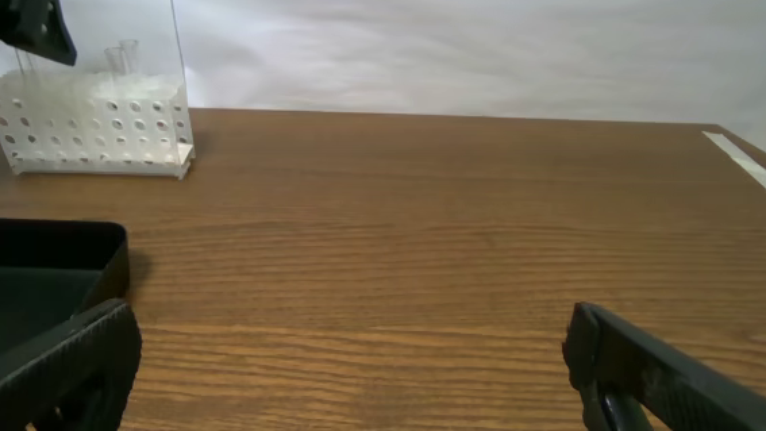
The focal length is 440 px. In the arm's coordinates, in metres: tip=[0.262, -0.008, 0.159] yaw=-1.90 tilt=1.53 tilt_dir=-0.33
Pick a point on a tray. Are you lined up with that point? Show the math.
Tray: pixel (2, 284)
Going straight down, the gripper lands: below the image
Offset right in the image ≈ -0.257 m
Offset up in the image ≈ 0.172 m
Image right, in the arm's axes = (cos(yaw), sin(yaw)) = (cos(-1.90), sin(-1.90)) = (-0.323, -0.946)
Image up, in the arm's axes = (-sin(yaw), cos(yaw)) = (0.946, -0.323)
Move = offset right × image right + offset up × image up = -0.257 × (-0.323, -0.946) + 0.172 × (0.946, -0.323) = (0.246, 0.188) m
New position = tip + move = (0.262, -0.008) + (0.246, 0.188) = (0.508, 0.180) m
Length of the move = √(0.246² + 0.188²) = 0.310 m
Lined up (within 0.02 m)? 0.310 ≥ 0.02, so no
